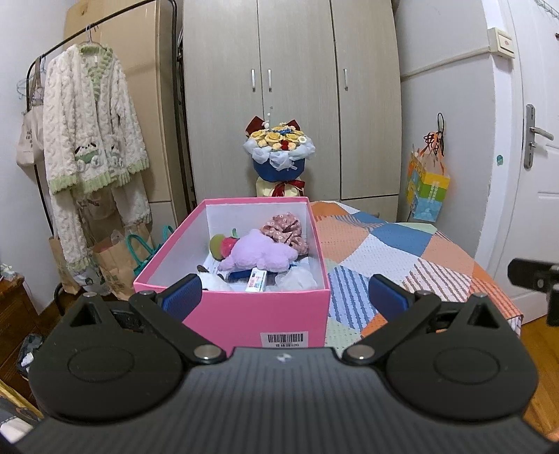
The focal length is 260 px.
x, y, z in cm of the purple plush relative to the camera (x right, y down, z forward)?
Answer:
(-3.3, 5.8, 39.2)
